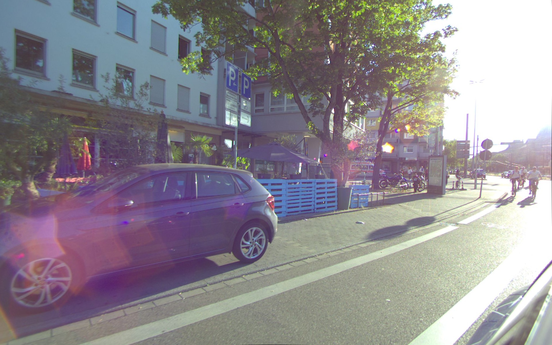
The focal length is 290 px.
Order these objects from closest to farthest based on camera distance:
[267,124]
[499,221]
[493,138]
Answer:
[499,221], [493,138], [267,124]

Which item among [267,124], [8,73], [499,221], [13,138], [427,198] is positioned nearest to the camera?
[13,138]

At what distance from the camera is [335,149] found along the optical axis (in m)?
9.65

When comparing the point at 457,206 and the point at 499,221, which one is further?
the point at 457,206

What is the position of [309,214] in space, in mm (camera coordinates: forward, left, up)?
(8254, -1086, -1252)

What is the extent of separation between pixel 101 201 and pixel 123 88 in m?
2.87

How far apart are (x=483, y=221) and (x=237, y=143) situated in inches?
790

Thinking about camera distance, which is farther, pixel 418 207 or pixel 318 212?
pixel 418 207

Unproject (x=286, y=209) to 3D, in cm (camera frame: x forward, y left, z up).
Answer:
(797, -40, -108)

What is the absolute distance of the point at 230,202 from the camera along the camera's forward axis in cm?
412

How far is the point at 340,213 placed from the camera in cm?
896

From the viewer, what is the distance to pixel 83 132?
5460 millimetres

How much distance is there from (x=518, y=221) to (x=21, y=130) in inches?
480

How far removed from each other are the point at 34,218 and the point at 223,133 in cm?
1897

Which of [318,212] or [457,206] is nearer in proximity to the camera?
[318,212]

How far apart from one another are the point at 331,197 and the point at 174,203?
21.4 ft

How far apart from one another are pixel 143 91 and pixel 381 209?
27.2ft

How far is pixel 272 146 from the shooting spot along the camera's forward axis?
9.28m

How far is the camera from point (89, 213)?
3.07m

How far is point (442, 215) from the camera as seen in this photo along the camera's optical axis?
9.67 metres

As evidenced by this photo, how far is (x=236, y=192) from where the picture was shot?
4.38 m

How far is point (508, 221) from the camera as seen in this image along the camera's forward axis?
863cm

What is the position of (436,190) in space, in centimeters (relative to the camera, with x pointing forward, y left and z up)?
(1795, -1032, -126)
